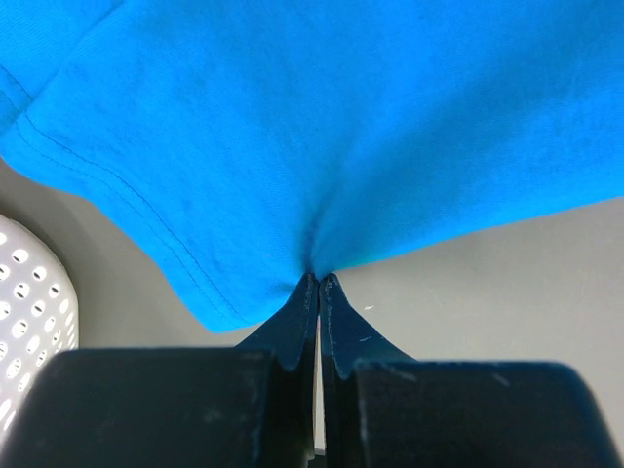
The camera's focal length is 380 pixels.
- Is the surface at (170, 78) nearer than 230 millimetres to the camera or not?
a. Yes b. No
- a
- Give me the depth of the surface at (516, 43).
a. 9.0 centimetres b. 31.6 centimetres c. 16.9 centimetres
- a
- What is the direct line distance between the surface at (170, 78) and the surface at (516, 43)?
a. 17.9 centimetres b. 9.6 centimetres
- b
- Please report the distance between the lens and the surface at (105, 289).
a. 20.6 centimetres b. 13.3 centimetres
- a
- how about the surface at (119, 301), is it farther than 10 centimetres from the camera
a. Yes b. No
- a
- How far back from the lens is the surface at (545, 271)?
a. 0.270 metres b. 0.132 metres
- b
